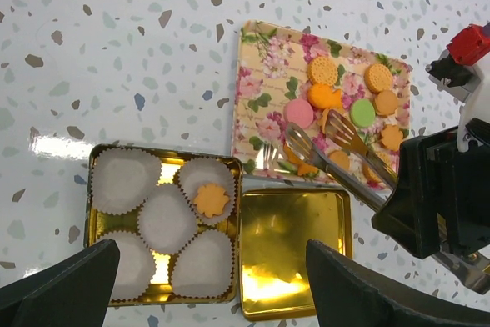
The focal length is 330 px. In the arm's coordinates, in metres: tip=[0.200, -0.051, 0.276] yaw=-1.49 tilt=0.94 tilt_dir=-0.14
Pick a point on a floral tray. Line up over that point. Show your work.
Floral tray: at (276, 53)
Going straight down, the gripper lands at: (159, 225)
Offset right in the image ≈ 0.160 m
Offset up in the image ≈ 0.241 m
Image right, in the arm's axes = (cos(yaw), sin(yaw)) = (cos(-1.49), sin(-1.49)) = (0.081, -0.997)
Image up, in the arm's axes = (-sin(yaw), cos(yaw)) = (0.997, 0.081)
Move = offset right · image right + offset up · image up = 0.160 · (0.081, -0.997) + 0.241 · (0.997, 0.081) = (0.253, -0.140) m
Goal = tip + move = (0.200, -0.051) + (0.253, -0.140) = (0.453, -0.191) m
Length of the move = √(0.253² + (-0.140)²) = 0.289 m
Lined up before moving (within 0.02 m)? 0.289 ≥ 0.02, so no
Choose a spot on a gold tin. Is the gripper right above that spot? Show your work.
Gold tin: at (282, 218)
Going straight down, the gripper lands at: (159, 225)
Offset right in the image ≈ 0.171 m
Offset up in the image ≈ 0.008 m
Image right, in the arm's axes = (cos(yaw), sin(yaw)) = (cos(-1.49), sin(-1.49)) = (0.081, -0.997)
Image up, in the arm's axes = (-sin(yaw), cos(yaw)) = (0.997, 0.081)
Move = offset right · image right + offset up · image up = 0.171 · (0.081, -0.997) + 0.008 · (0.997, 0.081) = (0.022, -0.170) m
Goal = tip + move = (0.200, -0.051) + (0.022, -0.170) = (0.222, -0.221) m
Length of the move = √(0.022² + (-0.170)²) = 0.171 m
Lined up (within 0.02 m)? 0.171 ≥ 0.02, so no
